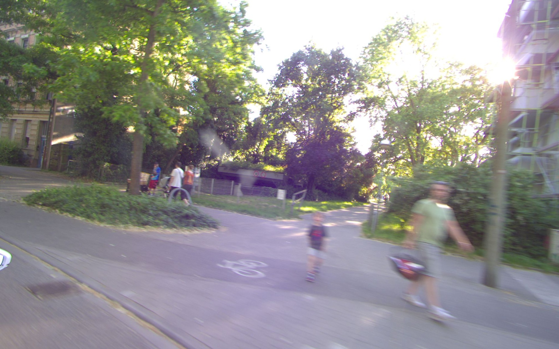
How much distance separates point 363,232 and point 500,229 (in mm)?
5302

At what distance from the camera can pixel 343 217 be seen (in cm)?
1570

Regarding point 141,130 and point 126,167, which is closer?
point 141,130

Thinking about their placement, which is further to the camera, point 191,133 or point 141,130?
point 191,133

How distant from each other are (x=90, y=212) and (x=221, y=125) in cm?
2250

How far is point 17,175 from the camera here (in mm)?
16036

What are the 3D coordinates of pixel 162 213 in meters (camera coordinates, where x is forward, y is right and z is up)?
(7.90, -3.26, -0.81)

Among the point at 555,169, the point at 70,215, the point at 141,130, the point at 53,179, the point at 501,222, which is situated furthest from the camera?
the point at 53,179

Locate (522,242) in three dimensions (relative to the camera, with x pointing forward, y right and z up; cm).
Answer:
(934, 786, -188)

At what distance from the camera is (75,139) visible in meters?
22.6

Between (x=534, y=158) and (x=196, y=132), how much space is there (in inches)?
879

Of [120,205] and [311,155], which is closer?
[120,205]

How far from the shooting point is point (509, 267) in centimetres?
797

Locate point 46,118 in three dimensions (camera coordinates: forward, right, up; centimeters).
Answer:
(2151, -1753, 462)

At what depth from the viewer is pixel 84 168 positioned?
18.8 metres

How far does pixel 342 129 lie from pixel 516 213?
61.0 feet

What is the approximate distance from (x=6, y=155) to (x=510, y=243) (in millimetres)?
29954

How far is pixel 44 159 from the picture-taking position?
69.4ft

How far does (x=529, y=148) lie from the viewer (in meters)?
13.9

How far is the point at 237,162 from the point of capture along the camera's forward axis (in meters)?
29.0

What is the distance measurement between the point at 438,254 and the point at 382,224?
30.7 ft

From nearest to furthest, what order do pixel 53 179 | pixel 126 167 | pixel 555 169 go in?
pixel 555 169 → pixel 53 179 → pixel 126 167

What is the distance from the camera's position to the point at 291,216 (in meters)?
13.1
